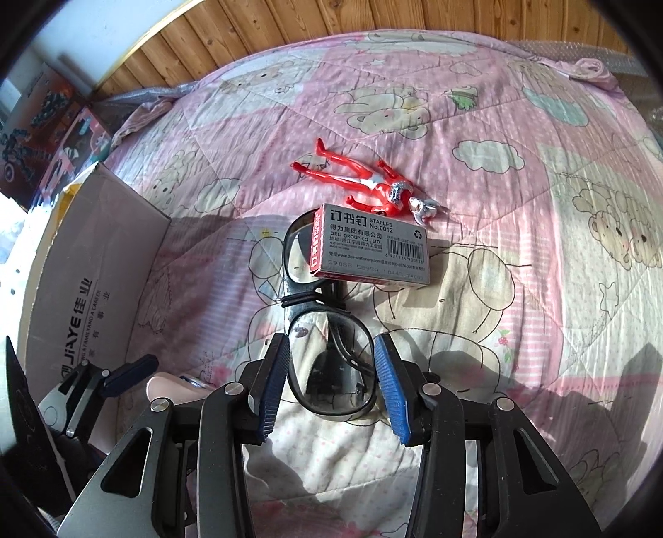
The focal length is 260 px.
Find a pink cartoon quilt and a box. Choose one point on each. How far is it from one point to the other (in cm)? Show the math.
Pink cartoon quilt: at (539, 307), depth ≈ 12.5 cm
Box: at (355, 245), depth ≈ 13.2 cm
Offset across the image ≈ 13.0 cm
Depth offset = 13.2 - 12.5 = 0.7 cm
Straight-line distance = √(offset across the image² + depth offset²) = √(13.0² + 0.7²) = 13.0 cm
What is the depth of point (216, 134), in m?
0.300
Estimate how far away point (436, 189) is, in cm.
17.5
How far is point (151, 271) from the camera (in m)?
0.237
